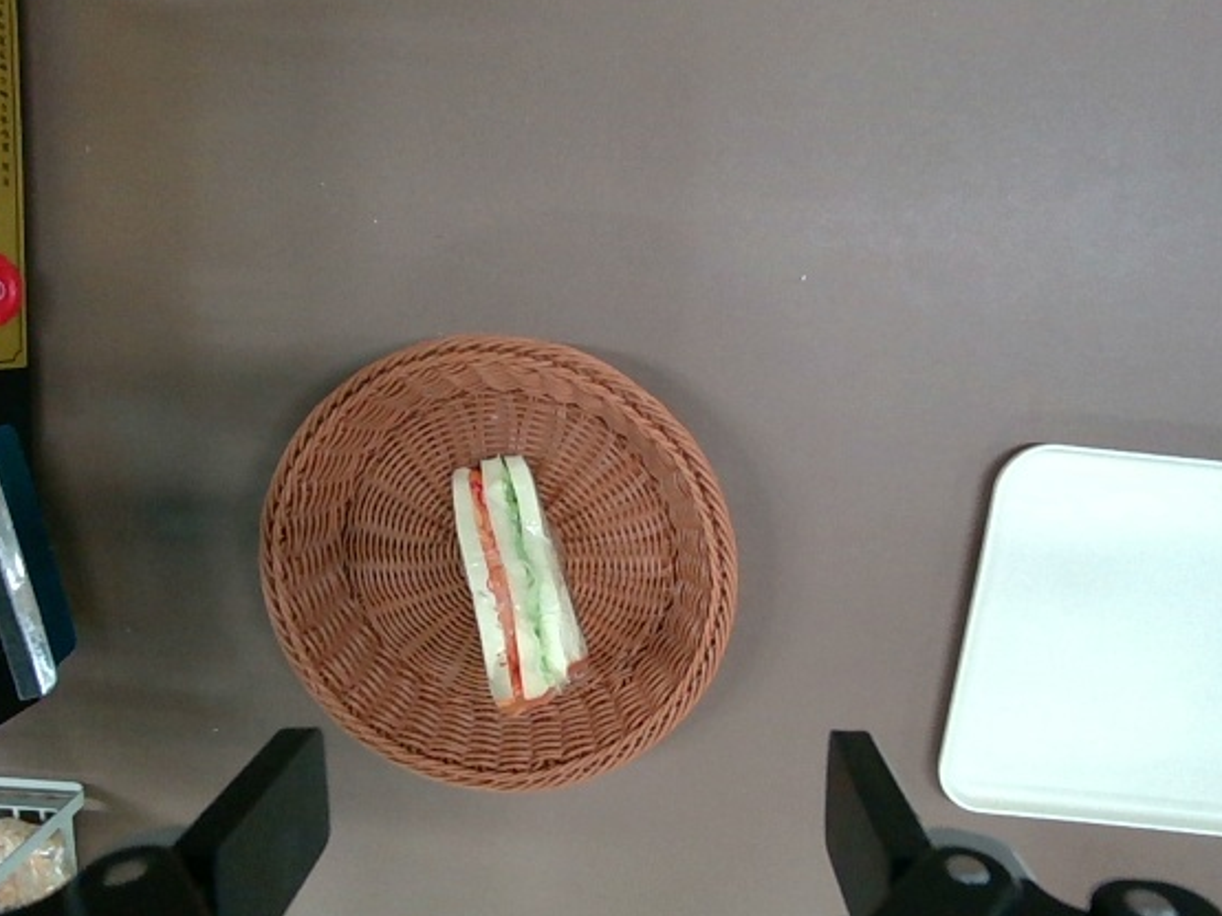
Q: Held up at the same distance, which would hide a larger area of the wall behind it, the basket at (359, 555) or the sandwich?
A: the basket
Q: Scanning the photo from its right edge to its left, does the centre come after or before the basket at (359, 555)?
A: before
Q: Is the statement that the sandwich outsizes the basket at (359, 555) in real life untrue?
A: yes
